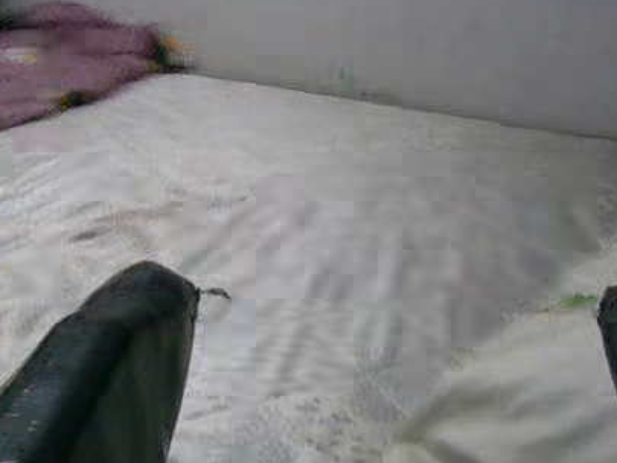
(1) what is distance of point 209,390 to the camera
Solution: 47.4 cm
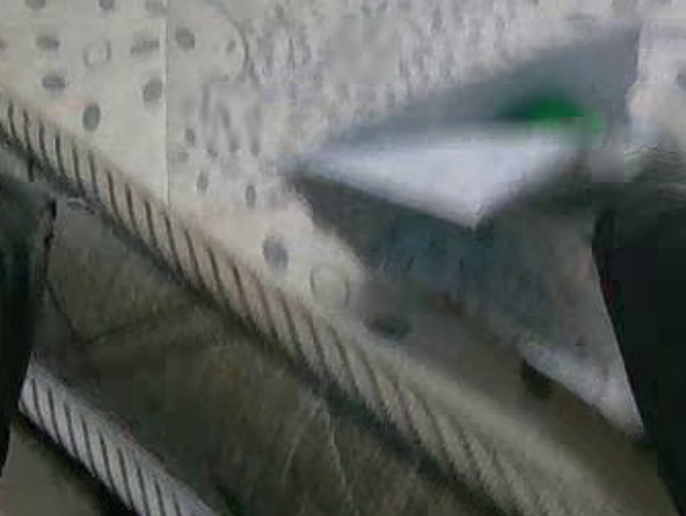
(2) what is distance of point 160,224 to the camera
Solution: 17.6 cm
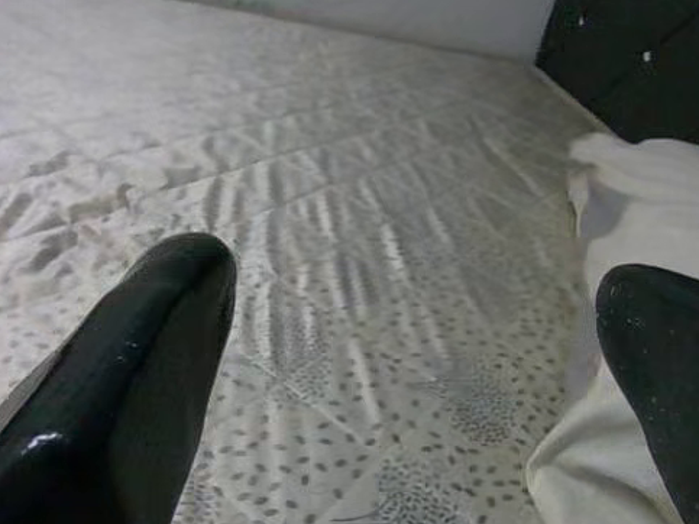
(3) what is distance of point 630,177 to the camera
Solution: 67.1 cm
